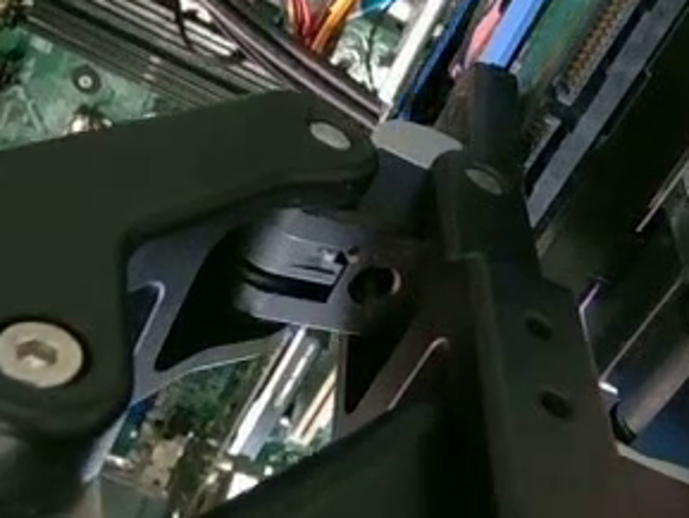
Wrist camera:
Measured from the camera, the spot at pixel column 549, row 485 is 7.2 centimeters away.
Of the spot at pixel column 652, row 101 and the spot at pixel column 461, row 309, the lower depth value goes to the spot at pixel column 461, row 309.
Measured from the camera, the spot at pixel column 630, row 189 is 13.4 centimeters away.
The segment joining the spot at pixel column 630, row 189 and the spot at pixel column 251, row 232 has a length of 5.9 centimeters.
The real-world distance between the spot at pixel column 549, row 485 and the spot at pixel column 22, row 63 is approximately 37.3 centimeters.
